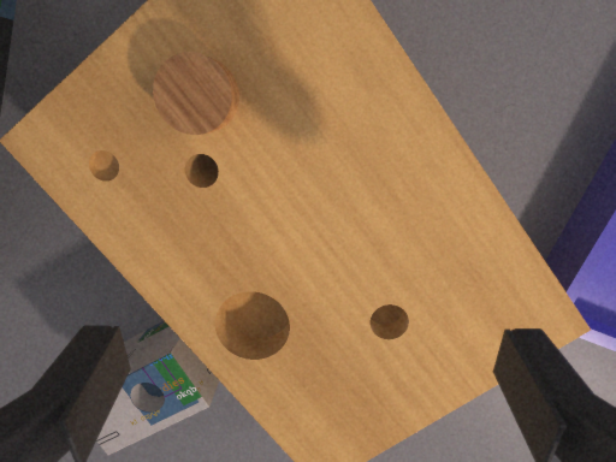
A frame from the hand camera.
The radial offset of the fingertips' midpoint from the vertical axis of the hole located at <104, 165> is 3.6 inches.
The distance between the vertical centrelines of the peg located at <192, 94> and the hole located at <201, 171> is 1.1 inches.
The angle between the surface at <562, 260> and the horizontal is 90 degrees.
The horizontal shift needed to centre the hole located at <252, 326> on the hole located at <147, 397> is 2.6 inches.
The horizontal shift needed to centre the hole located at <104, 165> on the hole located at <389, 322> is 5.2 inches.
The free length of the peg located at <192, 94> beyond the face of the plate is 0.5 inches.
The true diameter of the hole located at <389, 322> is 0.6 inches.
